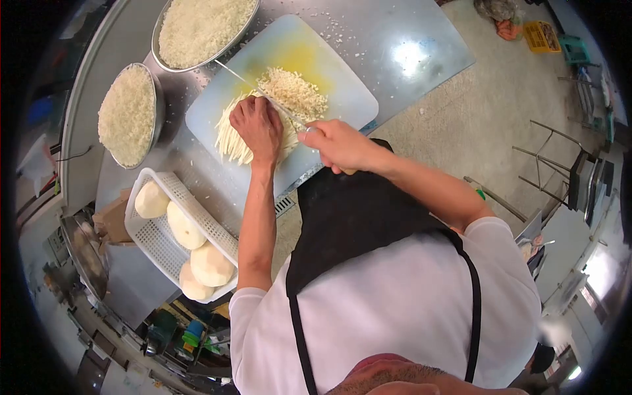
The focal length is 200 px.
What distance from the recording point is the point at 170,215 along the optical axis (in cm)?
46.8

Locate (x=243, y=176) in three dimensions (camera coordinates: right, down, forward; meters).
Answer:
(-0.231, -0.060, 0.524)

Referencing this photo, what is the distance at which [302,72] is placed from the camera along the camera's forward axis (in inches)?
15.35

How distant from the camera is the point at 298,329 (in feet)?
0.59

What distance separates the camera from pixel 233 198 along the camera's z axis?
54.9cm

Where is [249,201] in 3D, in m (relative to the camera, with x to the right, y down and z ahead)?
(-0.162, 0.008, 0.401)

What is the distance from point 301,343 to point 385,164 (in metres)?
0.25

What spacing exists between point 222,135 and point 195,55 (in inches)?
8.48

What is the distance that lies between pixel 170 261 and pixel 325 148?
0.74 m

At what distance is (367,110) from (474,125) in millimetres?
1571

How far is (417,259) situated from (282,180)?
1.245ft

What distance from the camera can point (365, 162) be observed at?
0.928ft

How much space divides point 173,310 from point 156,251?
4481 mm

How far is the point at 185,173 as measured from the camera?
1.691 feet

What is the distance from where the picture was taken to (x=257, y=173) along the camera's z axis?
39.6 cm

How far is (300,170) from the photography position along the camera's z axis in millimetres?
488

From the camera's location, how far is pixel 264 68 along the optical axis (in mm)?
380

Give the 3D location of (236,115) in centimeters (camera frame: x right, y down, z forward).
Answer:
(-18.6, -16.8, 36.1)
